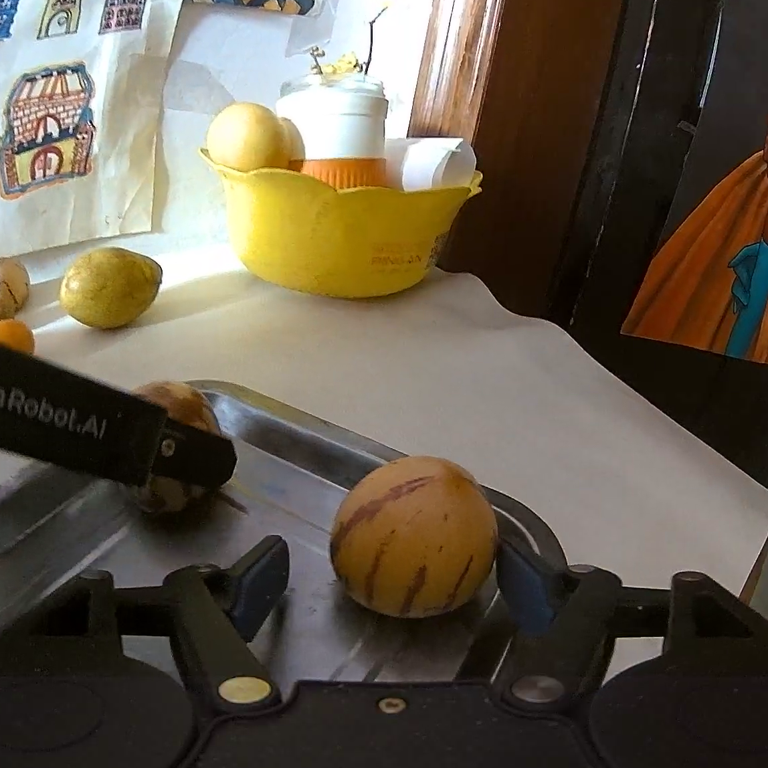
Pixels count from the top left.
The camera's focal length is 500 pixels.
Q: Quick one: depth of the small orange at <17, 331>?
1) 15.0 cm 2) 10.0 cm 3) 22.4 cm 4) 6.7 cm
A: 3) 22.4 cm
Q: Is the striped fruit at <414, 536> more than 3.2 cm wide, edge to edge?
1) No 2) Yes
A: 2) Yes
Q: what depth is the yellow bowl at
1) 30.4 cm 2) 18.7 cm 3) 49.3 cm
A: 1) 30.4 cm
